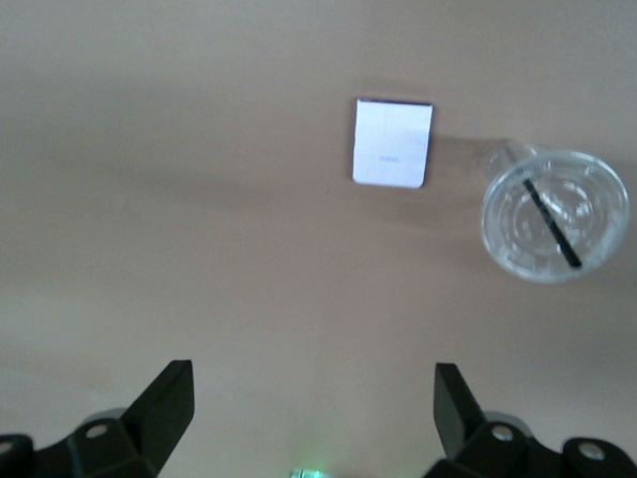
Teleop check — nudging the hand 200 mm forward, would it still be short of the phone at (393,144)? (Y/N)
Y
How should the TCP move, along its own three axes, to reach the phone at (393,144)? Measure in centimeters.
It's 6.3 cm to the right, 10.9 cm up and 27.5 cm forward.
